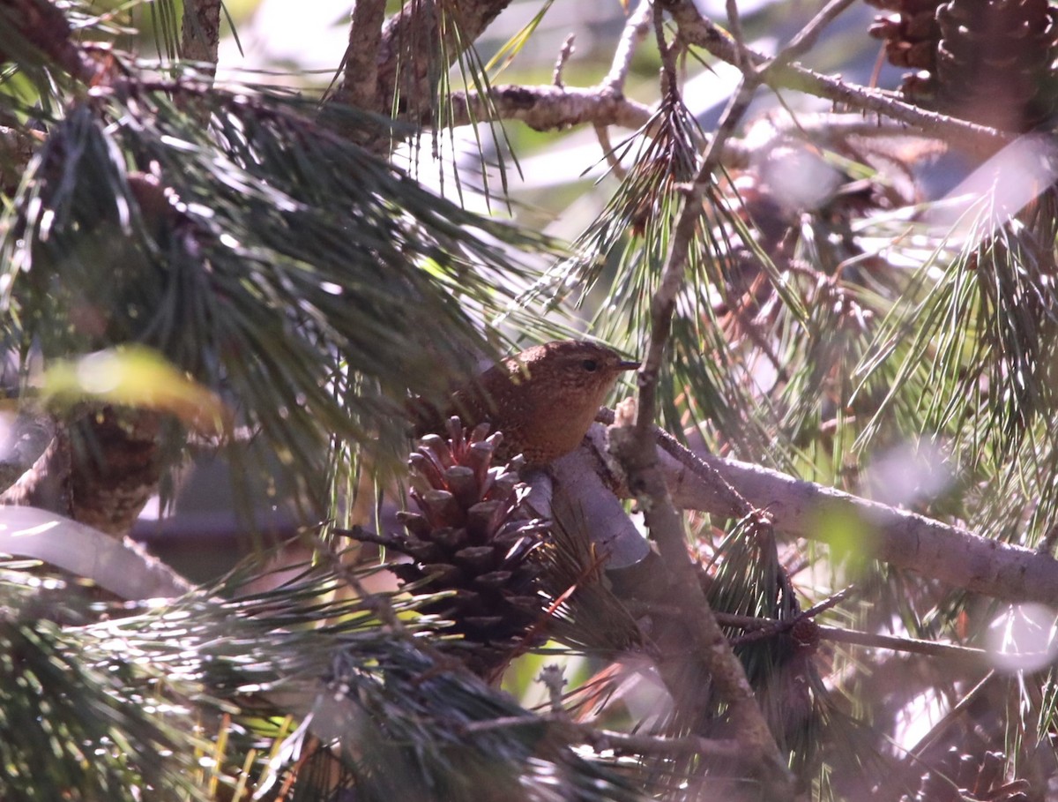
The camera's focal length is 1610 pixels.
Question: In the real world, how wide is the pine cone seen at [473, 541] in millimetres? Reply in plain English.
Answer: Probably around 49mm.

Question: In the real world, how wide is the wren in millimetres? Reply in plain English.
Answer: Probably around 42mm.

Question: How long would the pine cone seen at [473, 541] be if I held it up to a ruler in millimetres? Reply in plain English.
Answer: around 76mm

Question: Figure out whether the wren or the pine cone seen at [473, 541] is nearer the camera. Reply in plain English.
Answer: Should be the pine cone.

